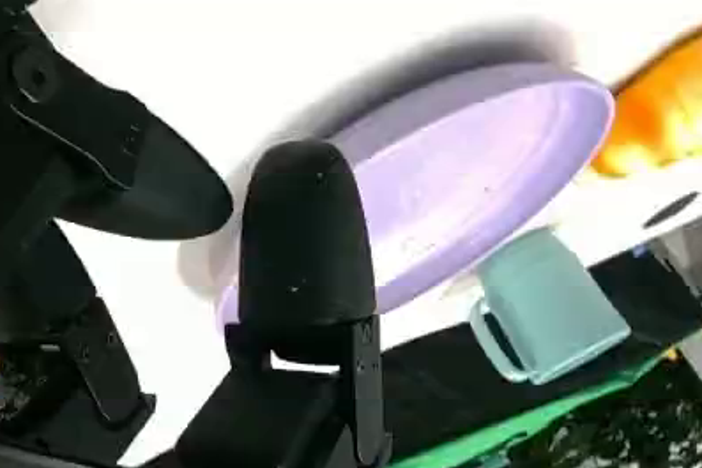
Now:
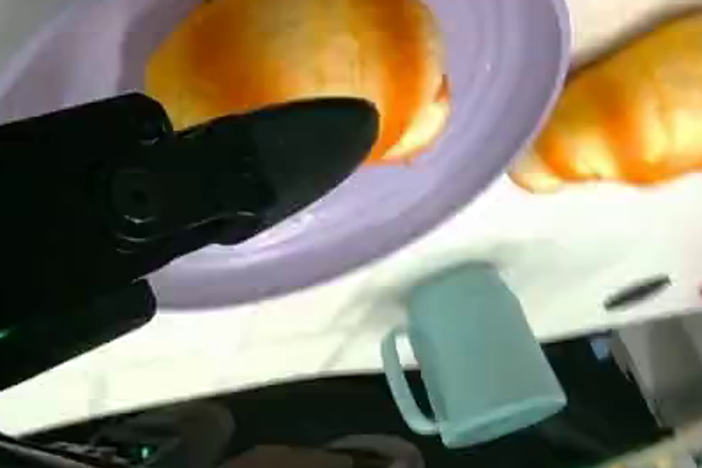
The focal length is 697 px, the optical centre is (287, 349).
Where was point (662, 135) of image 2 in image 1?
[689, 137]
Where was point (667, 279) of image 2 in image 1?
[697, 193]
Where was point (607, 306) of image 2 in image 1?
[646, 225]
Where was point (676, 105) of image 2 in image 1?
[696, 113]
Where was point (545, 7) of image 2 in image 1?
[596, 97]
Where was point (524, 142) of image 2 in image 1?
[580, 168]
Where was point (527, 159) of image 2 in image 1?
[580, 169]
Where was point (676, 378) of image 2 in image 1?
out of view
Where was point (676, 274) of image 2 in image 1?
out of view
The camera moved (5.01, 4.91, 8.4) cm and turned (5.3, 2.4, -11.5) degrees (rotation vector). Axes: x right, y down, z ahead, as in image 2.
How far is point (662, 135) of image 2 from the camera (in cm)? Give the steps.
Match in image 1: (689, 137)
Lens distortion: small
Without the rotation = (689, 137) rotated by (-5.3, -2.4, 11.5) degrees = (671, 287)
Parallax in y = 287 - 135 = 152 px
Pixels from centre = 287 - 349 = -62 px
Depth = (focal length * move down - pixels from centre * move ahead) / parallax = (697 * 4.91 - (-62) * 8.4) / 152 = (3422.27 - (-520.8)) / 152 = 3943.07 / 152 = 25.9 cm
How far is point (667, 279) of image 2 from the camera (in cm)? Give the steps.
Match in image 1: (697, 193)
Lens distortion: small
Without the rotation = (697, 193) rotated by (-5.3, -2.4, 11.5) degrees = (670, 340)
Parallax in y = 340 - 279 = 61 px
Pixels from centre = 340 - 349 = -9 px
Depth = (focal length * move down - pixels from centre * move ahead) / parallax = (697 * 4.91 - (-9) * 8.4) / 61 = (3422.27 - (-75.6)) / 61 = 3497.87 / 61 = 57.3 cm
